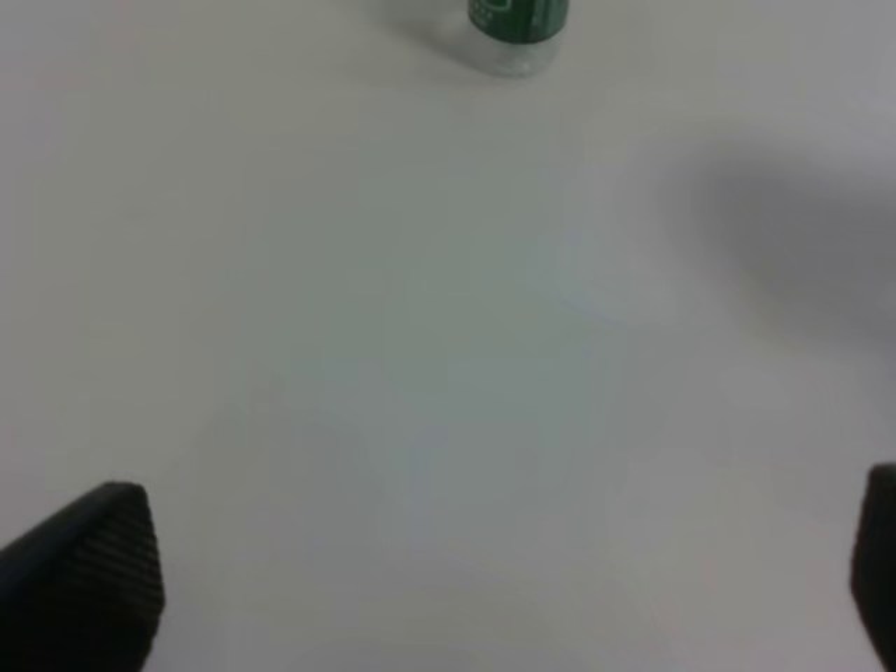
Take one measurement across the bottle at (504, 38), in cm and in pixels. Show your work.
Physical span ≈ 4.3 cm
Edge pixels: (475, 38), (559, 38)
Span in the image = 559 - 475 = 84 px
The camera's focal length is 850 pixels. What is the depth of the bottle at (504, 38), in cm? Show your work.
Depth = focal length * physical span / span in the image = 850 * 4.3 / 84 = 43.5 cm
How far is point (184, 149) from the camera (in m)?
0.42
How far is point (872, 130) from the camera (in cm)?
44.8
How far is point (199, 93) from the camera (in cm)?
44.4
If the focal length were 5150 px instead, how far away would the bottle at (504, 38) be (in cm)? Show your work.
Depth = focal length * physical span / span in the image = 5150 * 4.3 / 84 = 263.6 cm
